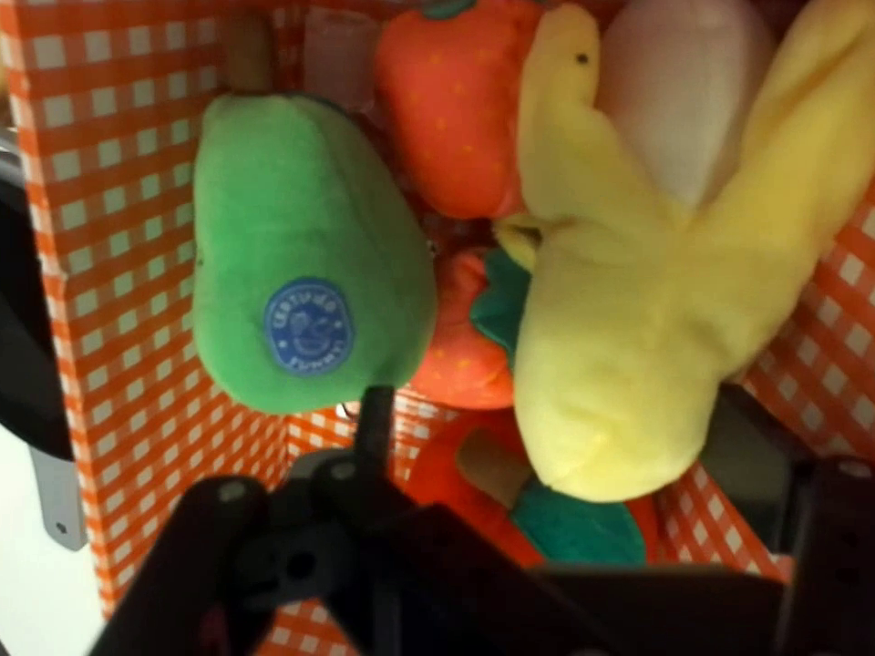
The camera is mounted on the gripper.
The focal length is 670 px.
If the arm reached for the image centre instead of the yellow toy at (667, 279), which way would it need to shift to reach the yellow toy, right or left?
right
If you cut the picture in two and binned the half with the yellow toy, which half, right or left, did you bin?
right
